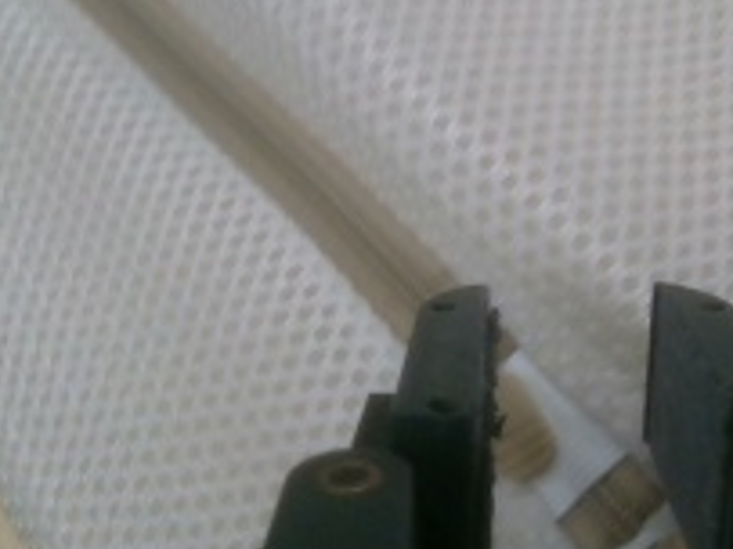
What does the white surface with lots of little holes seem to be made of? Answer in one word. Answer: Mesh
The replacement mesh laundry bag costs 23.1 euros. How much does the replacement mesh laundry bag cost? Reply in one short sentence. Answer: It costs 23.1 euros.
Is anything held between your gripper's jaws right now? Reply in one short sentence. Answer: No, the jaws are open and nothing is gripped between them.
am i right that pixel (398,319) is further from camera than the zipper strip located at (222,117)
Format: JSON Answer: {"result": false}
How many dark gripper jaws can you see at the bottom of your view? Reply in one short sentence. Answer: I can see two dark gripper jaws.
